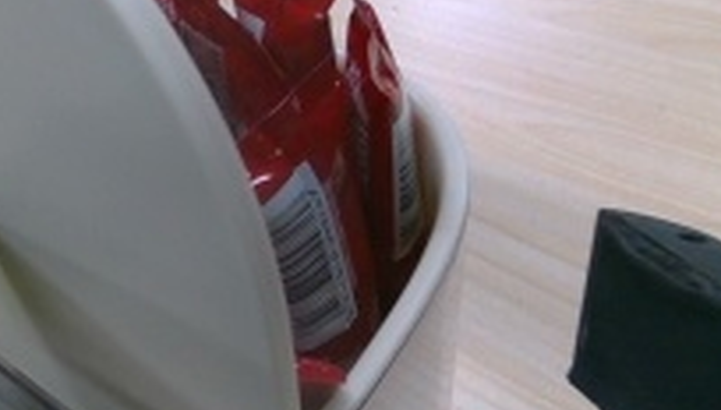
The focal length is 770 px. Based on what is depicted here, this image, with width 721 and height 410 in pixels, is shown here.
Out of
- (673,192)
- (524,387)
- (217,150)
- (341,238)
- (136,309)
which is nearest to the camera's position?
(217,150)

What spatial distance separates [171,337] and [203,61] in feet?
0.215

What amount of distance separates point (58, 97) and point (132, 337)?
35mm

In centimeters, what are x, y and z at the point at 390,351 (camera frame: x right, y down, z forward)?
(0.4, 1.9, 10.4)

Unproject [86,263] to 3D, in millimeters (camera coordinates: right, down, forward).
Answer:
(-34, 7, 90)

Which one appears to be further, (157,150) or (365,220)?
(365,220)

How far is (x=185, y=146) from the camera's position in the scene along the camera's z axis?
0.068m

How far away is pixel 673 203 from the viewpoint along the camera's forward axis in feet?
0.944

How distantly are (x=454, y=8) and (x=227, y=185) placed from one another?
32.0 cm

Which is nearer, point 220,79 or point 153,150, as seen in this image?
point 153,150

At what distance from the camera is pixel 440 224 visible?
0.390 ft

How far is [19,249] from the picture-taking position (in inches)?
3.32

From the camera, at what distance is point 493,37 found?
357 millimetres

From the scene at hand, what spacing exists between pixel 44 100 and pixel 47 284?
0.023 m

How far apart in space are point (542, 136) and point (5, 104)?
25.9 cm

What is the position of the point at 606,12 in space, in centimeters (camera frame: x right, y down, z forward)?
(10.4, -8.4, 35.9)

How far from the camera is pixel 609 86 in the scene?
328 millimetres

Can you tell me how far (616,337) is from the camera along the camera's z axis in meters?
0.092

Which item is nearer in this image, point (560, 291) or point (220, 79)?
point (220, 79)

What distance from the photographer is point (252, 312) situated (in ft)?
0.253

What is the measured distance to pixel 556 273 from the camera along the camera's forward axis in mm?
272

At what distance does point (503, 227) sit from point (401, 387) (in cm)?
17.4

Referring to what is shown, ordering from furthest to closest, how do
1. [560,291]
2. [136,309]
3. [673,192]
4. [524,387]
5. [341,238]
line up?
[673,192], [560,291], [524,387], [341,238], [136,309]
